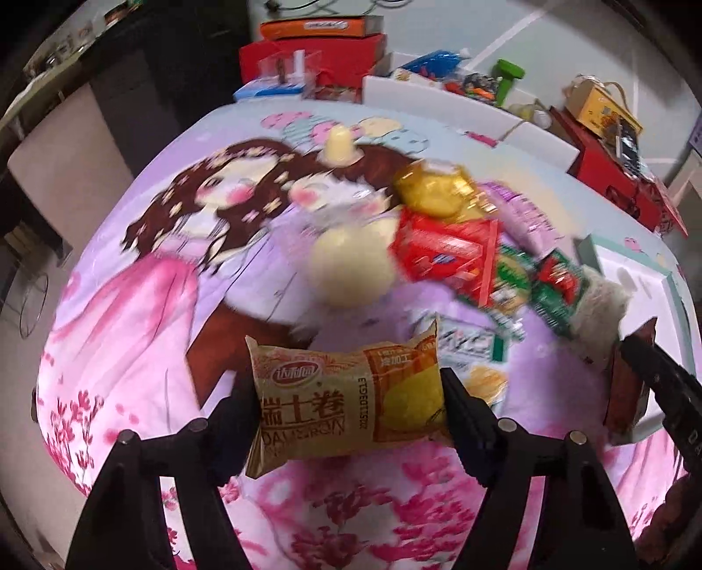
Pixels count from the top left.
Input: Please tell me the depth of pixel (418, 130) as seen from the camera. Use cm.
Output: Pixel (418, 130) sits about 30.7 centimetres away.
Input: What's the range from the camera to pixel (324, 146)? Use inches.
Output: Around 10.8 inches.
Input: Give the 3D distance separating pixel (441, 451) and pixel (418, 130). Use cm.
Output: About 37.0 centimetres, straight-line.
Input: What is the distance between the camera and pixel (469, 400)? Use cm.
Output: 8.5 centimetres, roughly.
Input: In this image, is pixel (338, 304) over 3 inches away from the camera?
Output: Yep
